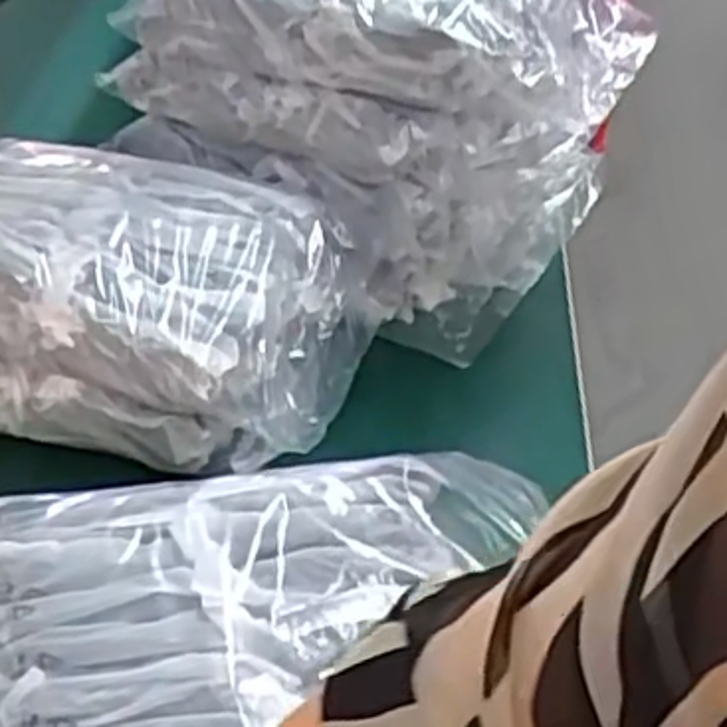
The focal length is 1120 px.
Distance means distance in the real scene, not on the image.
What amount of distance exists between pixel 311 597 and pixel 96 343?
0.20 meters

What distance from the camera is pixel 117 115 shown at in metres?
0.86

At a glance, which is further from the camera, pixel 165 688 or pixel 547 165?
pixel 547 165

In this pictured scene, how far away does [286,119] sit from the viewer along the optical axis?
0.78 metres

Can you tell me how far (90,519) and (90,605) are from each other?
0.177 ft

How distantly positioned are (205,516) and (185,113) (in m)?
0.37

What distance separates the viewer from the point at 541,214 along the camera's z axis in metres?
0.89

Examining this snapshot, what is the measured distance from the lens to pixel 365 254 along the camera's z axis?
0.75m

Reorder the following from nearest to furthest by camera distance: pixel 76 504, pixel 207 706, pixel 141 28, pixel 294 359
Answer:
pixel 207 706
pixel 76 504
pixel 294 359
pixel 141 28

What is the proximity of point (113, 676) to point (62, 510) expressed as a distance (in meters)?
0.11

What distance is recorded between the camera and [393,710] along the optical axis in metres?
0.36

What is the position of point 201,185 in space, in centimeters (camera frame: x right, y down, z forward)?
(-11.1, -12.2, 75.3)

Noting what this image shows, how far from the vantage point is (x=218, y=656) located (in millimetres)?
532

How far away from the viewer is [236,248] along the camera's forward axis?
0.70 m

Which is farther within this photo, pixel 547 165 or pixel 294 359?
pixel 547 165

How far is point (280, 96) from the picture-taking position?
0.77 meters

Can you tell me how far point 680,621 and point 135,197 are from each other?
54.0 centimetres

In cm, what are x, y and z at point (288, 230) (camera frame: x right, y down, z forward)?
(-4.9, -8.7, 73.1)

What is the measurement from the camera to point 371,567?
585 millimetres

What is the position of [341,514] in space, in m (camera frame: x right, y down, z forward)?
(-0.012, 0.081, 0.608)

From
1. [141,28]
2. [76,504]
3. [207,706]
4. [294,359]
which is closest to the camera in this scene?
[207,706]

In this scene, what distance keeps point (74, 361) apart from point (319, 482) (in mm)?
164

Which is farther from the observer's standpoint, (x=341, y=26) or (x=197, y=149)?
(x=197, y=149)
